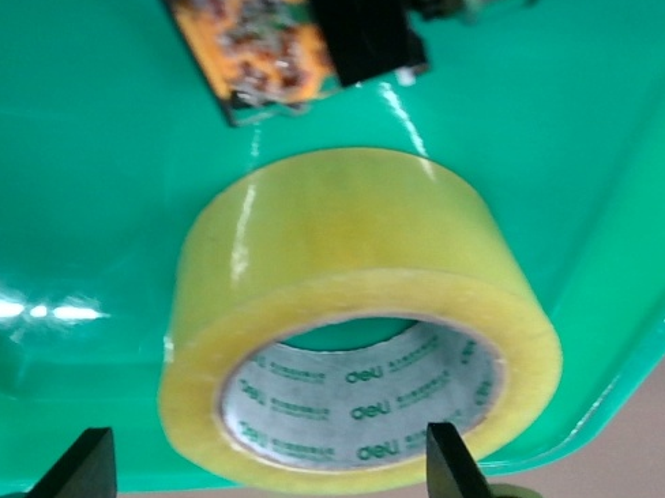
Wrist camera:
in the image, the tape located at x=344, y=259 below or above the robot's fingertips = above
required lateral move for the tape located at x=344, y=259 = right
